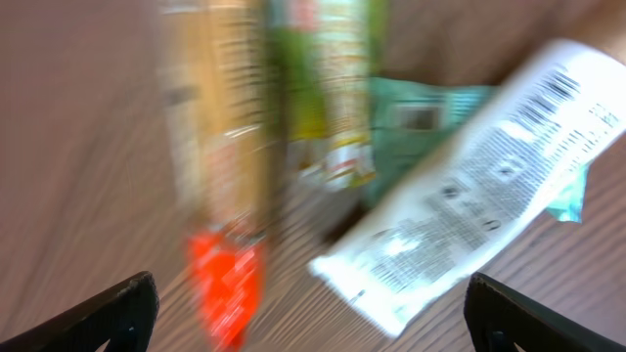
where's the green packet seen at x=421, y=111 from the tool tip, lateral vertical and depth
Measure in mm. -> 70 millimetres right / 23 millimetres up / 130 millimetres forward
